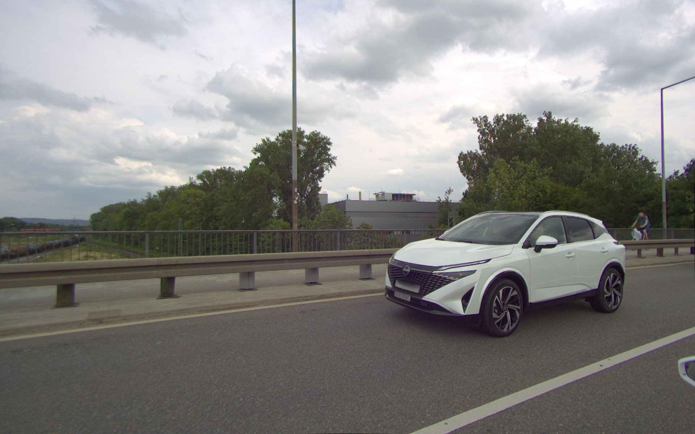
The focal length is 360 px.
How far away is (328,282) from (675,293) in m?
6.82

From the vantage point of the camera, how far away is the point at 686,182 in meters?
37.3

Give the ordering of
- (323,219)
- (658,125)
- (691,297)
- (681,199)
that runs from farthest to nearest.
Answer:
1. (323,219)
2. (681,199)
3. (658,125)
4. (691,297)

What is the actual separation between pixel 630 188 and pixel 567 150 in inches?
1151

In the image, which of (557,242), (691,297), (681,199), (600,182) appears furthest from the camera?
(600,182)

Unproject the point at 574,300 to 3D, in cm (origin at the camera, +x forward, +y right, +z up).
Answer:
(625, 394, -137)

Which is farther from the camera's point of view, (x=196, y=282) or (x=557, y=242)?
(x=196, y=282)

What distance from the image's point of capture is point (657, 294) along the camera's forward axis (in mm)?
6865

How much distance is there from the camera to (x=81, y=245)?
24.4 feet

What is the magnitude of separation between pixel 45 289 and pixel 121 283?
109 cm

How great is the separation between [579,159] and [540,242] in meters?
77.1

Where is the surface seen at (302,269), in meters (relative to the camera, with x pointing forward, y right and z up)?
(8.61, -1.16, -1.17)

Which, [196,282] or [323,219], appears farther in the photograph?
[323,219]

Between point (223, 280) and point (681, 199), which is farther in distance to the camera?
point (681, 199)

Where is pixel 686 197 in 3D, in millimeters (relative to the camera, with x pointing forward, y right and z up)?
(37211, 35065, 2246)

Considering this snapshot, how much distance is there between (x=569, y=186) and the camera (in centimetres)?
5998

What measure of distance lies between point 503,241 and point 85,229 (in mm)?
8120

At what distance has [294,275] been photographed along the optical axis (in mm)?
7760

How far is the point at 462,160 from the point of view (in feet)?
261

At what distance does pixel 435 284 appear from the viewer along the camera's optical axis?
16.0 feet

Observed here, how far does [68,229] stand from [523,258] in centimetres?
856

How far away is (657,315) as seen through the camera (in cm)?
544

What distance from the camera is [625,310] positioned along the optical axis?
5697 mm
